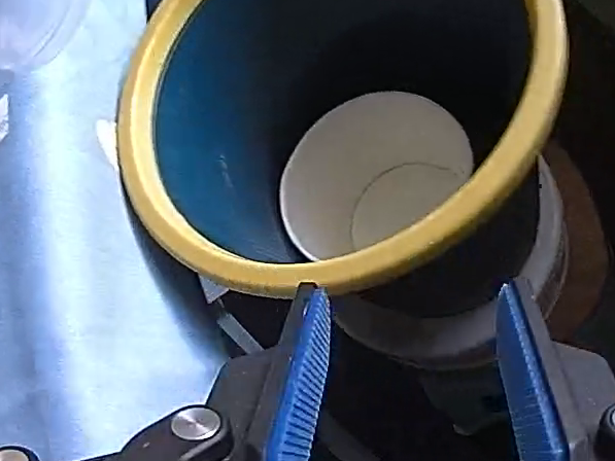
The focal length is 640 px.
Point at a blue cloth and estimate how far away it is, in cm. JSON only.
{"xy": [20, 253], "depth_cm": 23.5}
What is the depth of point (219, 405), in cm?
8.4
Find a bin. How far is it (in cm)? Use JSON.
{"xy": [343, 78], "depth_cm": 43.8}
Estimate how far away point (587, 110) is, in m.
0.880
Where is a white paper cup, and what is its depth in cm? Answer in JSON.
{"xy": [374, 183], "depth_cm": 41.4}
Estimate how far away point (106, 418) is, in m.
0.198
